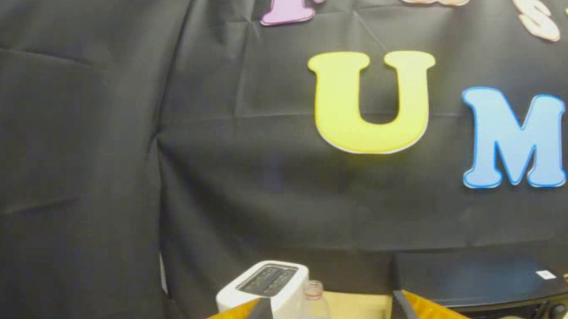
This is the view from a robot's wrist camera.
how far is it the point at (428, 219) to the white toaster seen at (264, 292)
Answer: around 475 millimetres
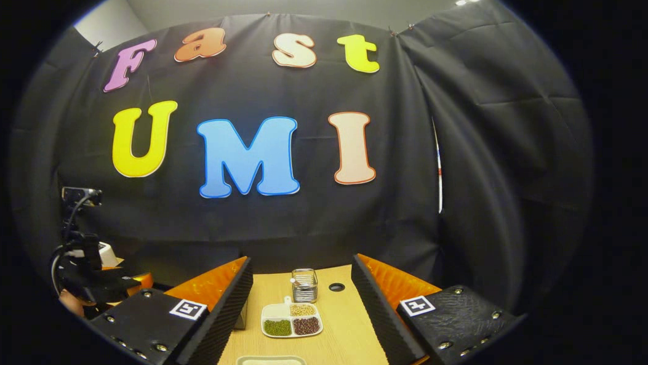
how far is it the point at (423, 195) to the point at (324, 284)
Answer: around 548 millimetres
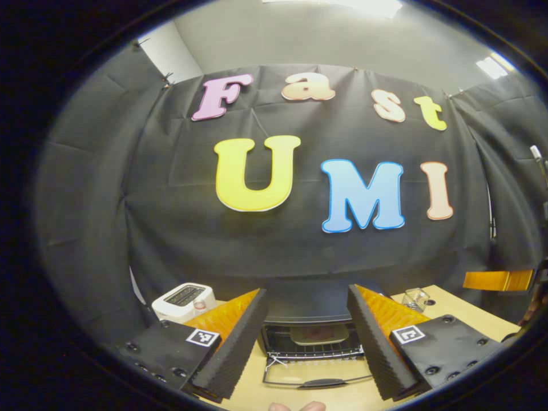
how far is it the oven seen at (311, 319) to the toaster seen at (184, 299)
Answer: around 397 millimetres
